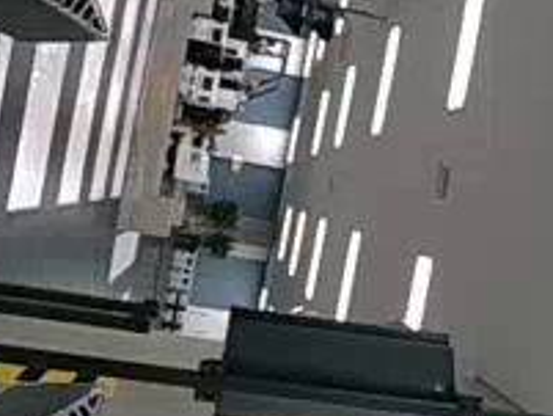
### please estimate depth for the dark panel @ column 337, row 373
around 1.7 meters

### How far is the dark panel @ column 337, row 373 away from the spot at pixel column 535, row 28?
around 2.6 meters

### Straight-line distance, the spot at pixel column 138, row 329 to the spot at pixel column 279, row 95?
around 8.0 meters

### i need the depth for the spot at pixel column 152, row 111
around 6.8 meters

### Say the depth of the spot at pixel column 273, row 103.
around 10.0 meters

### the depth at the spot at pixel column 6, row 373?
around 2.3 meters

